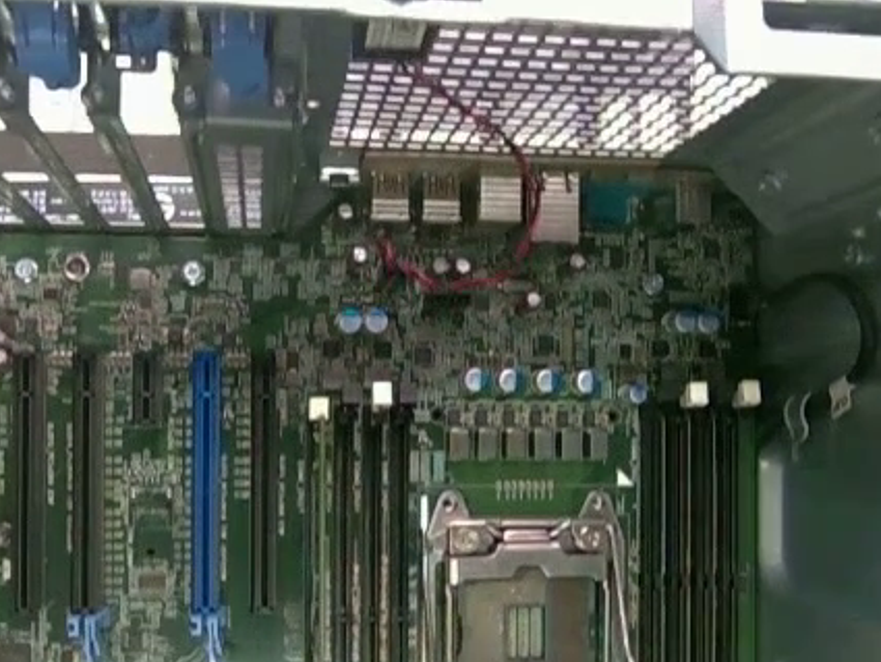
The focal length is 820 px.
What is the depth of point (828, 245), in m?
0.271
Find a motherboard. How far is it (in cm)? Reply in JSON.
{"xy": [208, 488], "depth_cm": 28.4}
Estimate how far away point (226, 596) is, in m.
0.292
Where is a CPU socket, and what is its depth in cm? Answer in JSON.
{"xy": [529, 654], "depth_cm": 29.9}
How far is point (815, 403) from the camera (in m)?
0.282
